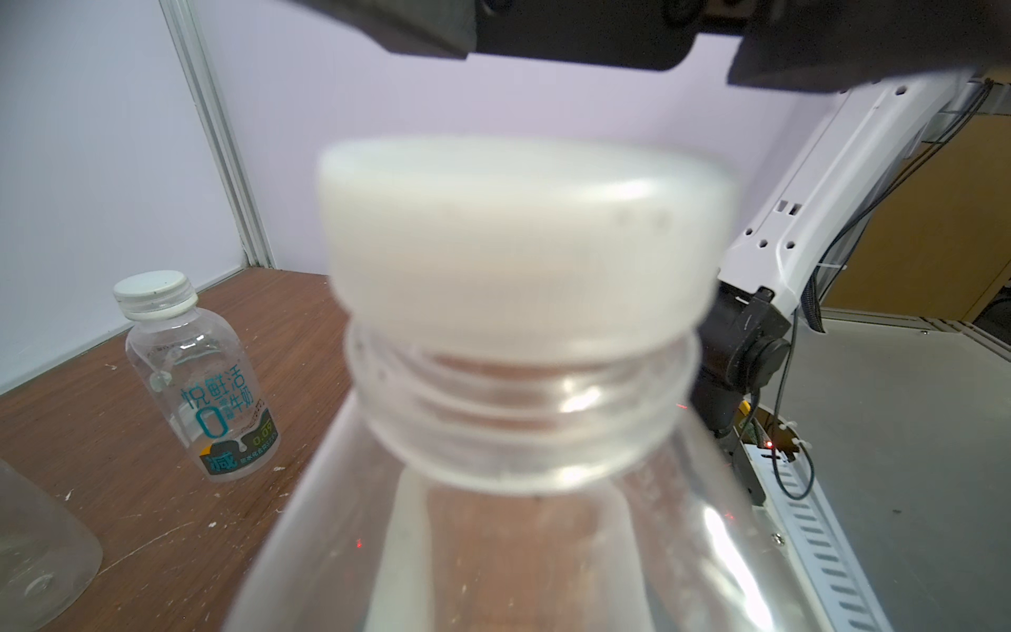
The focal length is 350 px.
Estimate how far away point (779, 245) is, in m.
0.28
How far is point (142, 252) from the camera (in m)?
0.50
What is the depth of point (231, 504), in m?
0.29
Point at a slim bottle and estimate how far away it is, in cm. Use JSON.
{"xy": [208, 394], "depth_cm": 26.2}
